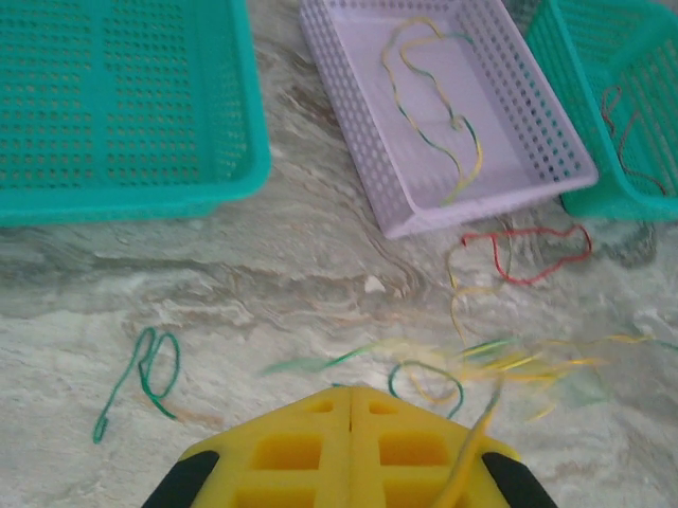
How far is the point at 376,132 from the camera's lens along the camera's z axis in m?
0.388

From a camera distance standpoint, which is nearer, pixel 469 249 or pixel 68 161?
pixel 68 161

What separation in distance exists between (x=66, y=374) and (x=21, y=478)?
0.229 feet

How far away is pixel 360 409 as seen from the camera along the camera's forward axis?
78mm

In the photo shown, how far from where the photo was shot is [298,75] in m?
0.485

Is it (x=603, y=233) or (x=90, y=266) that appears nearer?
(x=90, y=266)

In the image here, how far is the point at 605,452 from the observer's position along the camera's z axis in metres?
0.429

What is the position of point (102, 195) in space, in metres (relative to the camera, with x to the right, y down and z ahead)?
(-0.153, -0.038, 0.261)

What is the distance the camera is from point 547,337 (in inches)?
18.12

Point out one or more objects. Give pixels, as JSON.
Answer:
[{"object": "wavy yellow-and-green strand", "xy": [455, 123]}, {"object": "thin red wire", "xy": [527, 279]}]

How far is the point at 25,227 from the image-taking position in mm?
337

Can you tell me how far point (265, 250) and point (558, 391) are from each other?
34.1cm

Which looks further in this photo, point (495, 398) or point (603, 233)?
point (603, 233)

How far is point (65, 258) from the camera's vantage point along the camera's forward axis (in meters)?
0.338

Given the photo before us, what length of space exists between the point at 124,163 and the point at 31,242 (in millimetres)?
101

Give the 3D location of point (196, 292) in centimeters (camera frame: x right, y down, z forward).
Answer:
(-12.8, 3.3, 36.1)

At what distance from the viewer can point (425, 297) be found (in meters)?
0.430

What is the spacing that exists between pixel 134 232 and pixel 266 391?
0.591 feet
